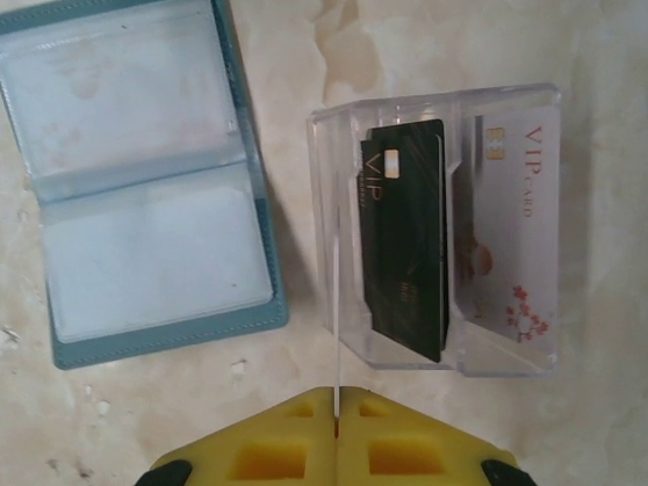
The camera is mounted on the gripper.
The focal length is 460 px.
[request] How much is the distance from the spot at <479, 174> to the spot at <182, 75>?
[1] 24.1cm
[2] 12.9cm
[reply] 2
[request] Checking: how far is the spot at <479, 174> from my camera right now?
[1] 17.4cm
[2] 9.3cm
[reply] 1
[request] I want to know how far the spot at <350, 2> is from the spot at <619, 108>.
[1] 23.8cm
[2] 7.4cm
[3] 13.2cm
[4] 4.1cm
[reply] 3
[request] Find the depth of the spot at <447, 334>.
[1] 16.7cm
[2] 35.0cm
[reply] 1
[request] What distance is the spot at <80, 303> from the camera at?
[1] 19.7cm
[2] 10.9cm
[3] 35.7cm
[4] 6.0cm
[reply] 1
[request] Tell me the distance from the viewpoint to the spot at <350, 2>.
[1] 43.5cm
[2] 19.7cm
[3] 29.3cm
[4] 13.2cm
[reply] 2
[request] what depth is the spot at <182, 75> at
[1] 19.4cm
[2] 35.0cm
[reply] 1
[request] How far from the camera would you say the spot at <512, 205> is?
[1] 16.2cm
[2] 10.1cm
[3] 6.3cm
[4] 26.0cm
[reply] 1
